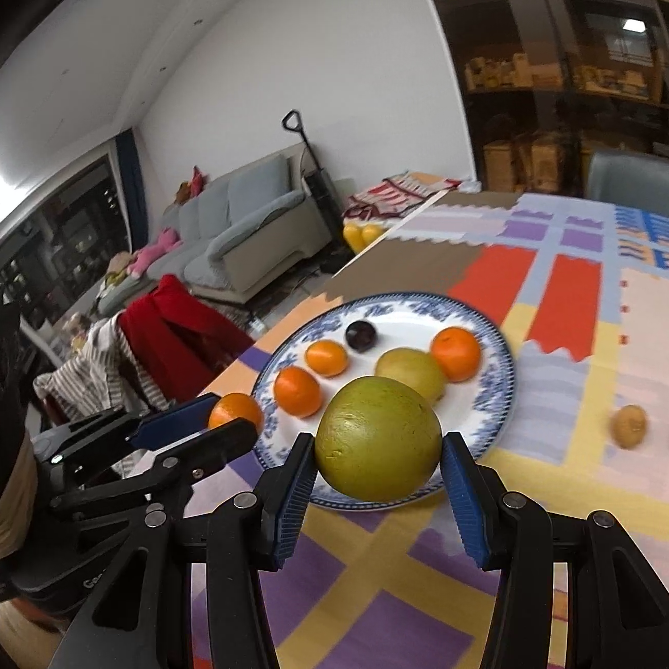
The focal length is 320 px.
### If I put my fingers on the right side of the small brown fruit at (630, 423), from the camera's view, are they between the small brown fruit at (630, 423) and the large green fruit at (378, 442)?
no

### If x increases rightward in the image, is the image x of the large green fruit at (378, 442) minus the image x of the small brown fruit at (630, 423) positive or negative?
negative

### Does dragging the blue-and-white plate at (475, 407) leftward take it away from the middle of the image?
no

